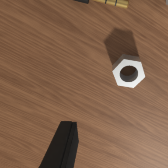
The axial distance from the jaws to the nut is seven centimetres.
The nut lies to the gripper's right.
